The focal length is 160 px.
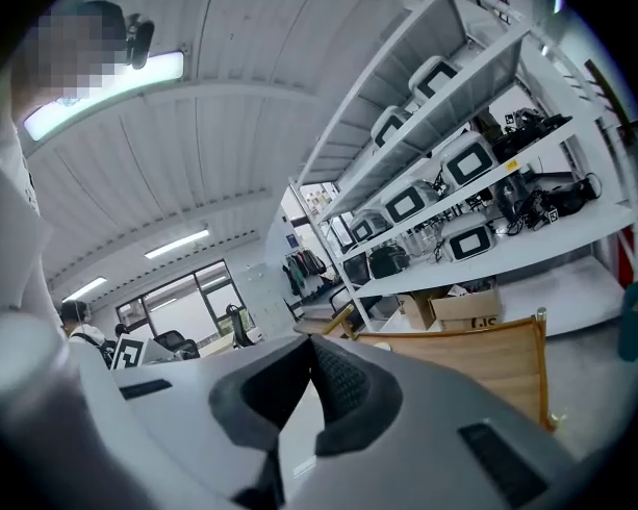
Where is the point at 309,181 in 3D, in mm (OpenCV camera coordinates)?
(-92, -759, 1542)

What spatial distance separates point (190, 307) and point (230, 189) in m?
3.201

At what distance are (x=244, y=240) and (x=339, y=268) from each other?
3626 mm

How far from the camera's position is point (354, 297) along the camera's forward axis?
1.430 meters

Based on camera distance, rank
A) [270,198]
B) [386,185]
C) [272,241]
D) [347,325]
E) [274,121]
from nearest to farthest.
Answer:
[347,325], [386,185], [274,121], [270,198], [272,241]

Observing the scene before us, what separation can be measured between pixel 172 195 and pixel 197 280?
2.705 metres

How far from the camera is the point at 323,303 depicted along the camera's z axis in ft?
11.020

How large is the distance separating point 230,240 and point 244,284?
4.508ft

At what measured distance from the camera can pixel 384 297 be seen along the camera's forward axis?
1.894 meters

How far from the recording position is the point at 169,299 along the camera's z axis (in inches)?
119.71

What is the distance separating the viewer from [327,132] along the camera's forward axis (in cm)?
97.0

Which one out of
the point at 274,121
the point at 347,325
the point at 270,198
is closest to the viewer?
the point at 347,325

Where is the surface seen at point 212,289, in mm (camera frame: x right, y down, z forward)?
(-2835, 929, 3658)

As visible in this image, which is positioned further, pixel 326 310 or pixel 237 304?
pixel 237 304

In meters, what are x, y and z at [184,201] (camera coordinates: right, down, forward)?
(-2.032, -0.833, 1.879)

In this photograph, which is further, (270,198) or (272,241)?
(272,241)

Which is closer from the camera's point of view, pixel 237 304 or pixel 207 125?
pixel 207 125

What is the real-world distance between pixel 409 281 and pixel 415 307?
205 mm

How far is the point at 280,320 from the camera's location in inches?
143.03

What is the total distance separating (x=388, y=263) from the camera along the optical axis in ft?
4.369

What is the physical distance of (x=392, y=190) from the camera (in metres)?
0.917

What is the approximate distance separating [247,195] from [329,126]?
2240mm

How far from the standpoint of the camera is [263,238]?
4472mm
